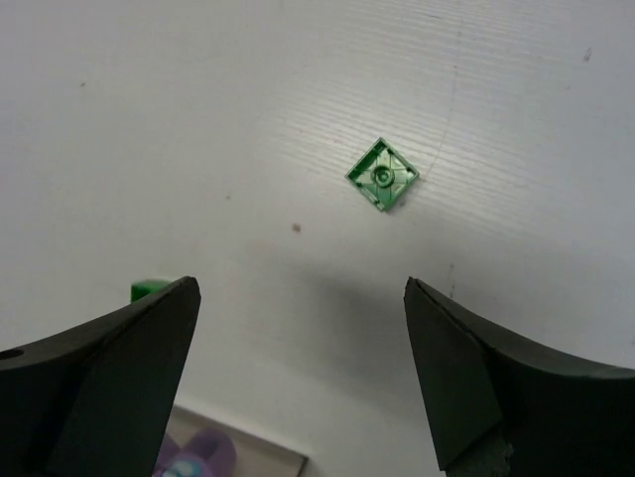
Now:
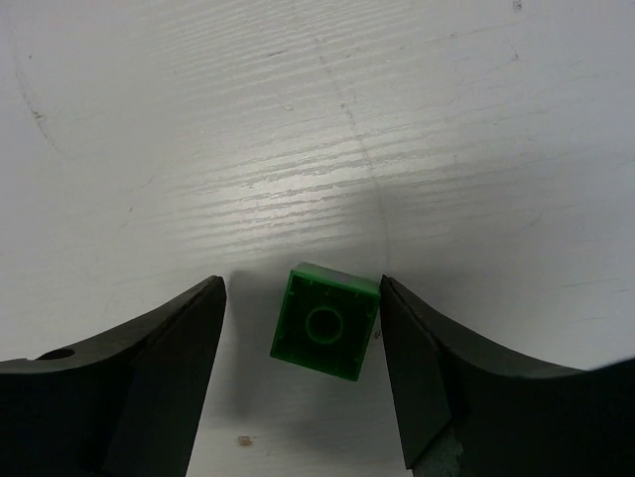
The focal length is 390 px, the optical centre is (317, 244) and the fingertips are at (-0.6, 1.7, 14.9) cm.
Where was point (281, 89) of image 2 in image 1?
[425, 40]
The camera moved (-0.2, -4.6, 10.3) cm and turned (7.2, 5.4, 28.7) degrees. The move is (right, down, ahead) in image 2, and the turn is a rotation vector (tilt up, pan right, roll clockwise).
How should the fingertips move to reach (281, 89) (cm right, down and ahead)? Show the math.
Same point in image 1: (425, 40)
Lens distortion: small, but the point shifts too little to triangulate reliably
Depth ~ 14.8 cm
Right of the camera = (x - centre x) * depth / focal length = (281 - 317) * 14.8 / 390 = -1.4 cm
Down from the camera = (y - centre y) * depth / focal length = (89 - 244) * 14.8 / 390 = -5.9 cm
Offset = (right, down, depth) - fingertips = (-1.4, -5.9, 14.8) - (-0.6, 1.7, 14.9) = (-0.8, -7.6, -0.1) cm
If I closed now, would that point be between the fingertips? no
